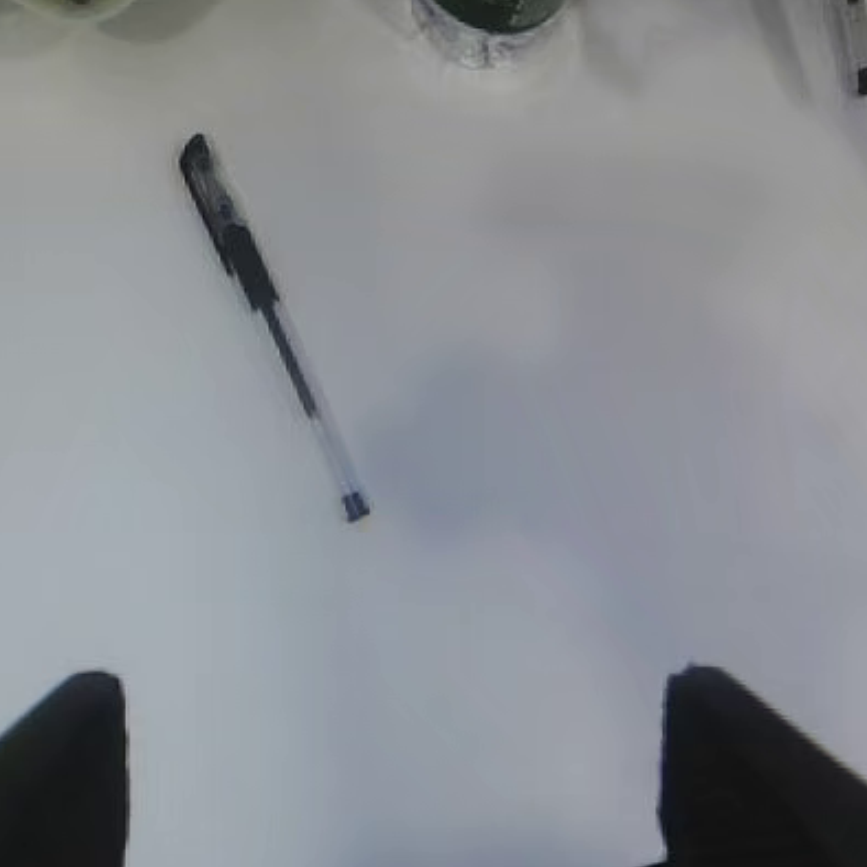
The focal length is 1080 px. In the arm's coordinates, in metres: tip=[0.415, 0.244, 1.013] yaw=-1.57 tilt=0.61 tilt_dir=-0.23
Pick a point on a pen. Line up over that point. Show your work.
Pen: pixel (227, 227)
Spot straight below the gripper: (267, 722)
Error right in the picture ≈ -0.020 m
Error up in the picture ≈ 0.171 m
Picture right, in the arm's axes = (cos(yaw), sin(yaw)) = (cos(-1.57), sin(-1.57)) = (0.001, -1.000)
Picture up, in the arm's axes = (-sin(yaw), cos(yaw)) = (1.000, 0.001)
Move = error right × picture right + error up × picture up = -0.020 × (0.001, -1.000) + 0.171 × (1.000, 0.001) = (0.171, 0.020) m
Target = tip + move = (0.415, 0.244) + (0.171, 0.020) = (0.586, 0.264) m
Length of the move = √(0.171² + 0.020²) = 0.172 m
Lined up before moving (within 0.02 m)? 0.172 ≥ 0.02, so no
